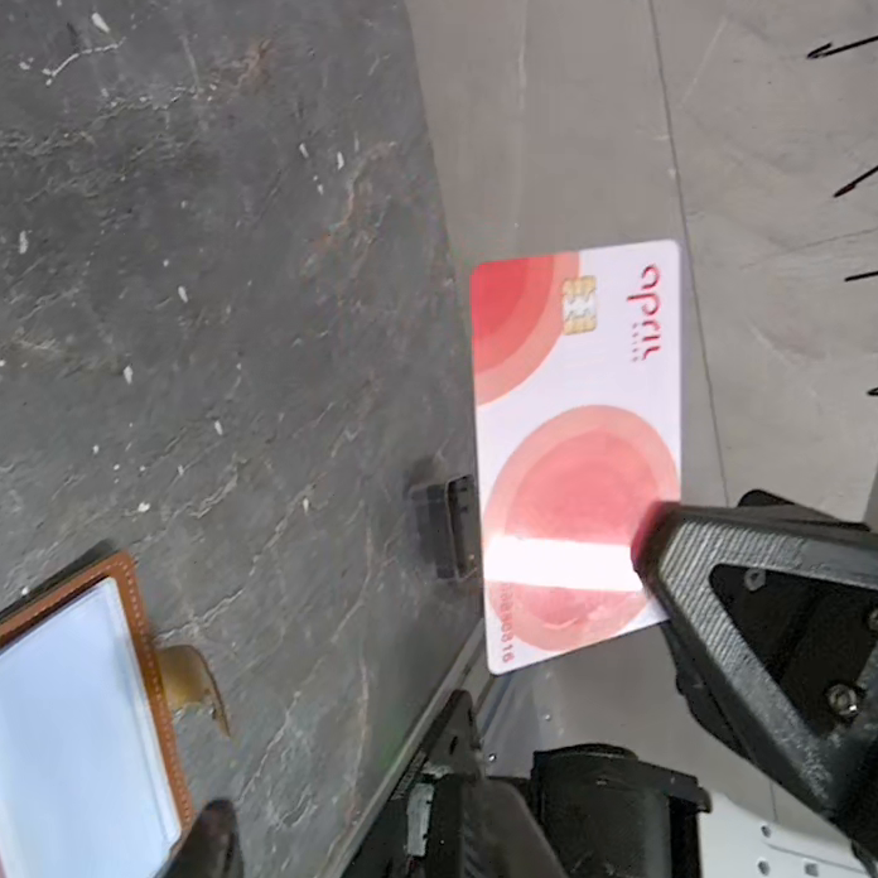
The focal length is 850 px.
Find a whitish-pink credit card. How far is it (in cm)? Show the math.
Pixel: (578, 319)
Edge pixels: (574, 252), (591, 642)
Span in pixels = sqrt((591 - 574)^2 + (642 - 252)^2) = 390 px
Actual span ≈ 8.4 cm
Distance = focal length * actual span / span in pixels = 850 * 8.4 / 390 = 18.3 cm
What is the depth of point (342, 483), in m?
0.467
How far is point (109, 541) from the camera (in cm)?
30.4
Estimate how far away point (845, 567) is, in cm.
20.6
